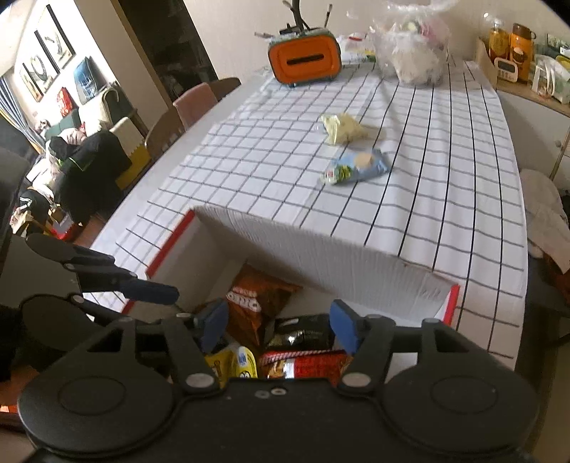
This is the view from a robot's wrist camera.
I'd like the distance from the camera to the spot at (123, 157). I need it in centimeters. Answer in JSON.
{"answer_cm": 163.6}

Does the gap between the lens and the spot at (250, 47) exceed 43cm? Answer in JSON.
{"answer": true}

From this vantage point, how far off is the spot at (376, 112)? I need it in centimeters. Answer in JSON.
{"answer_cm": 48.7}

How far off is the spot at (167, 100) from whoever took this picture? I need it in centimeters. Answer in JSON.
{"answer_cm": 196.7}

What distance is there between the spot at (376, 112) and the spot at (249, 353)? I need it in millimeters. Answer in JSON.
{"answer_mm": 513}

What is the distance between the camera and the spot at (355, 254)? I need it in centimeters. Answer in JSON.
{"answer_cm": 21.2}

